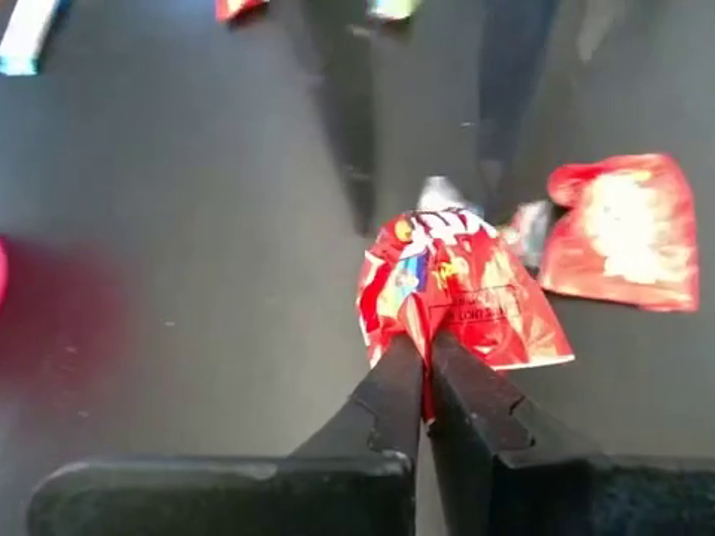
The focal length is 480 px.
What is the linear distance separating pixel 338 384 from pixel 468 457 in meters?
0.189

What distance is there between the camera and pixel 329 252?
11.00 inches

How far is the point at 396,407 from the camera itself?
0.069 m

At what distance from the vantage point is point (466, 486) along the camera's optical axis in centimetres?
6.9

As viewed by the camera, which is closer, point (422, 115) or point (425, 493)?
point (425, 493)

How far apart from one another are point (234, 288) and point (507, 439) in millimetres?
241

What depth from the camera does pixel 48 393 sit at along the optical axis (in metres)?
0.281

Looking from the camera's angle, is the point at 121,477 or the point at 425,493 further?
the point at 425,493

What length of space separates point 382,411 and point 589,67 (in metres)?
0.299

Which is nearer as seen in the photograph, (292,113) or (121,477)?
(121,477)

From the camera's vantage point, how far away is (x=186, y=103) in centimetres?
34.2

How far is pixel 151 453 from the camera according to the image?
0.844 feet

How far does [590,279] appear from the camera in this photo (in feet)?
0.801

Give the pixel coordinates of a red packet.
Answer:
[461,291]

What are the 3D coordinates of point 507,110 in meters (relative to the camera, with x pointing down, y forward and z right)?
(-0.095, 0.292, 0.090)

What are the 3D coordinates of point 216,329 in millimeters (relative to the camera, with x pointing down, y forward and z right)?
(35, 276, -81)

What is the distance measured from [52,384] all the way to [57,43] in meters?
0.282

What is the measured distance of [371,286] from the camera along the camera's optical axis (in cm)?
12.5
